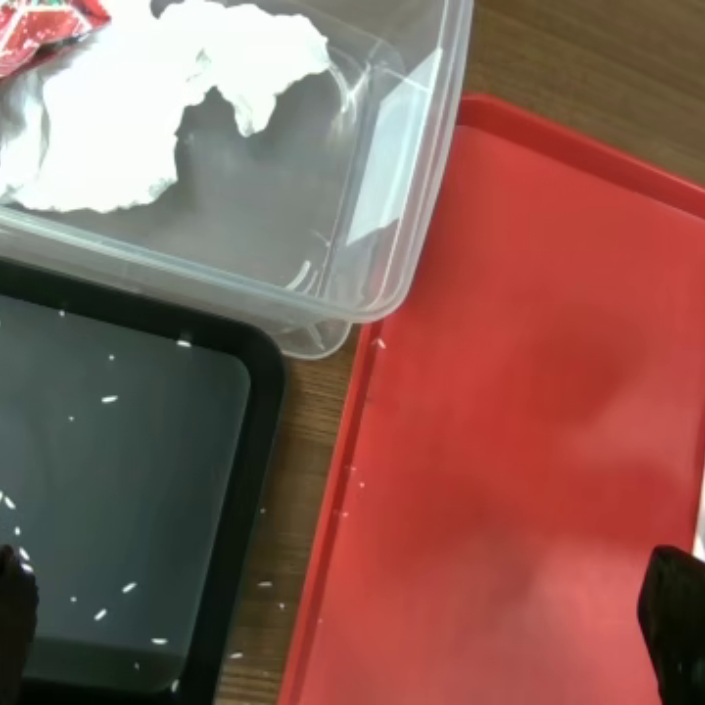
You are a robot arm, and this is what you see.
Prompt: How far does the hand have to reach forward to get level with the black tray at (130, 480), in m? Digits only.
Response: 0.174

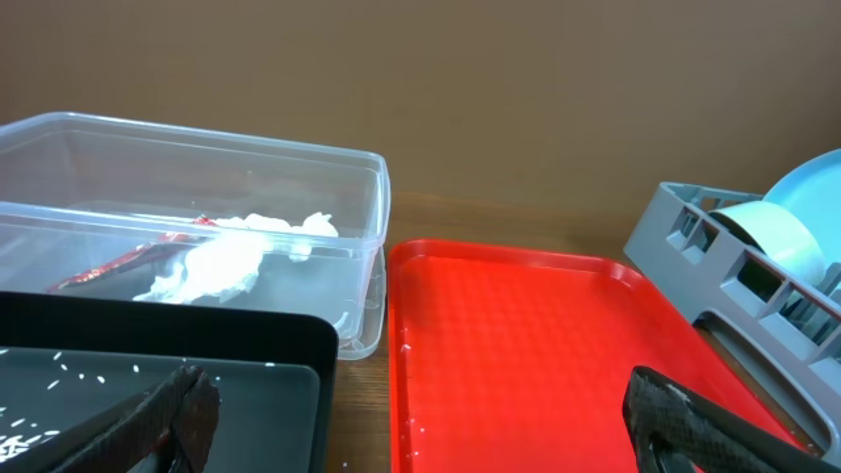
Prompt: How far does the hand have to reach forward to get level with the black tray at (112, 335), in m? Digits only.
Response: 0.156

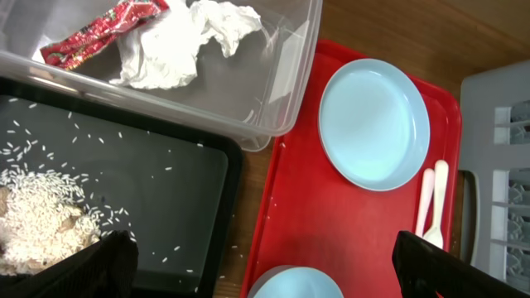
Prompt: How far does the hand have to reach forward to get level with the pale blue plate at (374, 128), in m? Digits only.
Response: 0.294

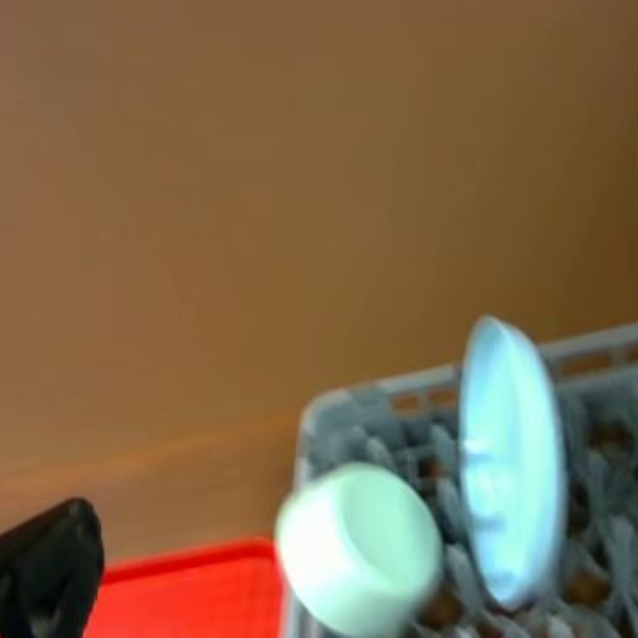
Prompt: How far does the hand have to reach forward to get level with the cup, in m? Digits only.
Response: 0.200

